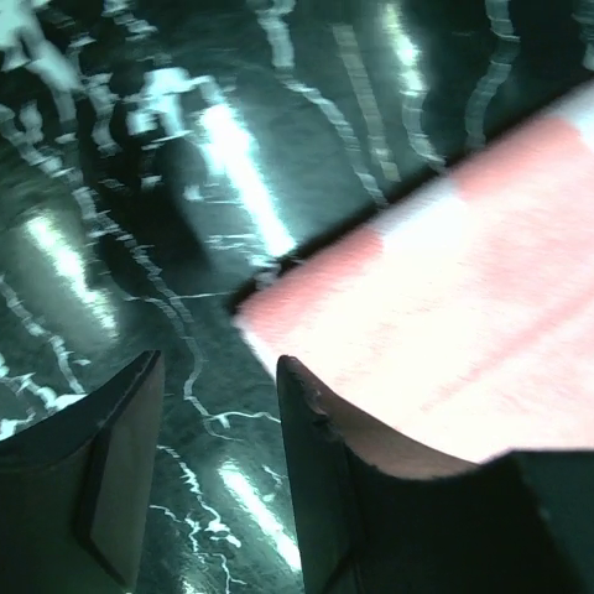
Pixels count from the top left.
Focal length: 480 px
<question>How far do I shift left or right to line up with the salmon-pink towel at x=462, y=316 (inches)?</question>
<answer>Right 4.1 inches</answer>
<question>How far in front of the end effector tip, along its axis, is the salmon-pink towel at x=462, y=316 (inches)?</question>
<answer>~1.9 inches</answer>
